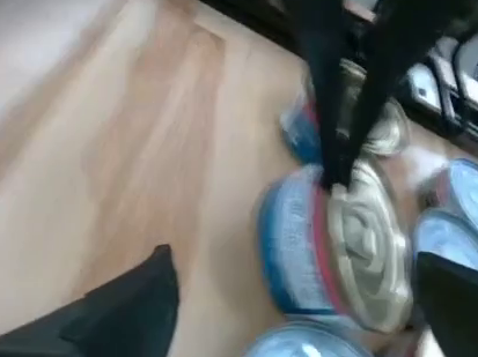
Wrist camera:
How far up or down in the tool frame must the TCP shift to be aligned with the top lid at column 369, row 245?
3.0 centimeters down
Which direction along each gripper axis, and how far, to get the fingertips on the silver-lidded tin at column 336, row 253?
1.7 centimeters right, then 2.0 centimeters down, then 4.6 centimeters forward
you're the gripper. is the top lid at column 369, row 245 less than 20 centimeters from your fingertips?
yep
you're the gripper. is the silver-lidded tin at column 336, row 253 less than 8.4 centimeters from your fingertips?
yep
